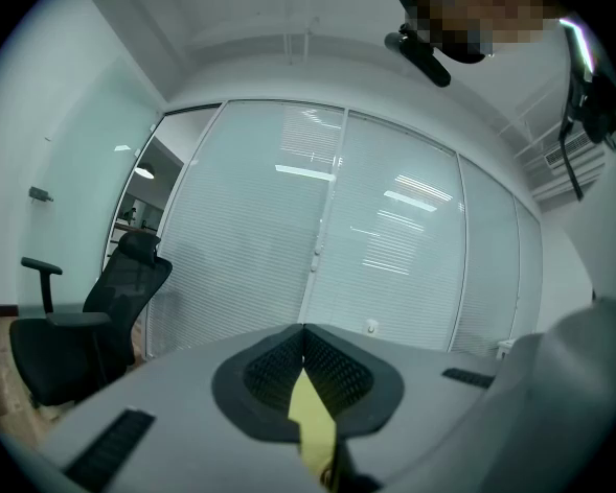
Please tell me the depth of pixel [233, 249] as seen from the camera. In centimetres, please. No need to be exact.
84 centimetres
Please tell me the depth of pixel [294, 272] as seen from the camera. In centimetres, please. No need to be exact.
83 centimetres
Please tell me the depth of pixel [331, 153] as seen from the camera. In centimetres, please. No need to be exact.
94 centimetres
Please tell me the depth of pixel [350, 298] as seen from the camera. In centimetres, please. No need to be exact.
81 centimetres
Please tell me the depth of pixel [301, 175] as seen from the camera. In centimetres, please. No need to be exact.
91 centimetres
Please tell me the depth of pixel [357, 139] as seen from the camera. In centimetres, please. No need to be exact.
97 centimetres
